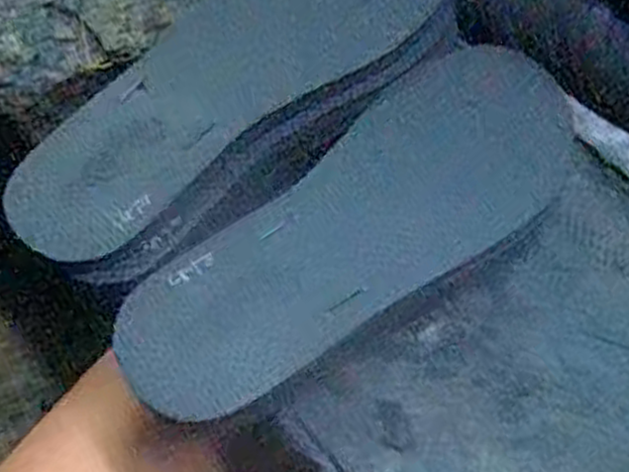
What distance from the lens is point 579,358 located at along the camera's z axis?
15.63 inches

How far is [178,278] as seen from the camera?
0.368m

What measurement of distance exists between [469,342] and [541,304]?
47 millimetres

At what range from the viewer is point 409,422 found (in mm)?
378

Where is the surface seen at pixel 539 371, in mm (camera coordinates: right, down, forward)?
(115, 69, 392)

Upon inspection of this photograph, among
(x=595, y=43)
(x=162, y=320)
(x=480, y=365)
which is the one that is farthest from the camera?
(x=595, y=43)

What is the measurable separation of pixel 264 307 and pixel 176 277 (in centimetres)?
4.4

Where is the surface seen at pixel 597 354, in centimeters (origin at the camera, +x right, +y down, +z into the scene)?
(14.7, 6.2, 39.8)

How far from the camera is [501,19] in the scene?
17.69 inches

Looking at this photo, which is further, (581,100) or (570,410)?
(581,100)

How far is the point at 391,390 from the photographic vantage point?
38.4cm

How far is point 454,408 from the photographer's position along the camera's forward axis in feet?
1.253

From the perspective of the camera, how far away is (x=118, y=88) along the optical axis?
0.413m

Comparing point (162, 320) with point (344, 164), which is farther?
point (344, 164)

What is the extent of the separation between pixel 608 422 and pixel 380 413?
0.373 feet

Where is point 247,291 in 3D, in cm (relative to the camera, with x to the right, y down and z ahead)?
(-3.2, 2.6, 36.7)

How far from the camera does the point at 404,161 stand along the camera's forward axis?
41.6 cm

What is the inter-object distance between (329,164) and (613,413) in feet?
0.624

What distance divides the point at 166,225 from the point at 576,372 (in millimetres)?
219

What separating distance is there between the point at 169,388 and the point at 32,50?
0.278 metres

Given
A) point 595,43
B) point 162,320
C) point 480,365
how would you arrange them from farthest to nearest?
point 595,43, point 480,365, point 162,320

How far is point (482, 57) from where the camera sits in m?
0.449

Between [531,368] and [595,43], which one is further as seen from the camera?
[595,43]
